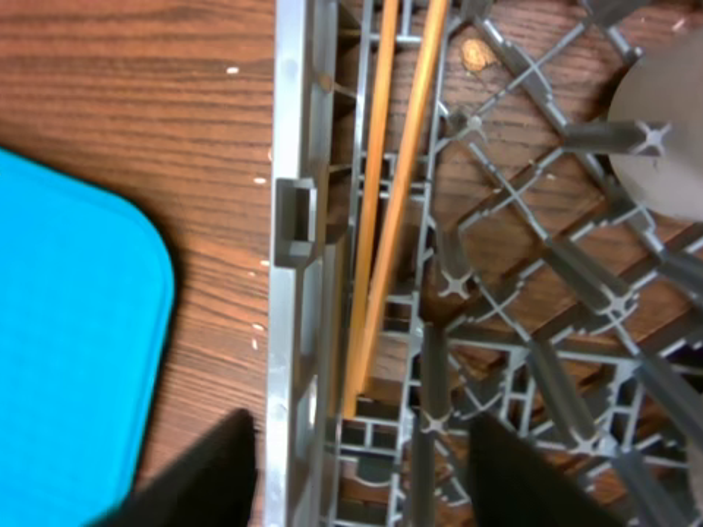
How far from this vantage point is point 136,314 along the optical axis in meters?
0.291

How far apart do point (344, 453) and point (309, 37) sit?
8.70 inches

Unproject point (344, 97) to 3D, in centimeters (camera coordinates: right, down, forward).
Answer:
(-0.3, -7.1, 20.4)

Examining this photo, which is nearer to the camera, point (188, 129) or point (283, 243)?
point (283, 243)

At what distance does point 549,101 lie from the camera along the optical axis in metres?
0.218

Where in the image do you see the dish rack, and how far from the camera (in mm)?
(289, 294), 162 mm

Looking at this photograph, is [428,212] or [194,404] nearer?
[428,212]

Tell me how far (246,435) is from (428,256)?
0.167m

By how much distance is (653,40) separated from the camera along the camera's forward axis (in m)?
0.206

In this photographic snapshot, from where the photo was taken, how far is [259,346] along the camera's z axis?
284 millimetres

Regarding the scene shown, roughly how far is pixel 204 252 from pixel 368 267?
0.102 metres

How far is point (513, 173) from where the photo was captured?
232mm

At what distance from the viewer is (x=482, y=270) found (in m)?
0.245

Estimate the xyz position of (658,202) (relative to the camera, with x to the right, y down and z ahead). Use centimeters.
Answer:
(12.1, -2.4, 18.4)

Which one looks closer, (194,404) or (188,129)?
(188,129)

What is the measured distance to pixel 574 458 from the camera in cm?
25.5

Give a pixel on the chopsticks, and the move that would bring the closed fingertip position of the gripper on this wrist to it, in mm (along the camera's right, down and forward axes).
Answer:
(394,207), offset (19, -61, 131)

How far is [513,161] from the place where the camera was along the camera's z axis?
23.1 centimetres

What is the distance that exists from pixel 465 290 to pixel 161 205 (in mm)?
178
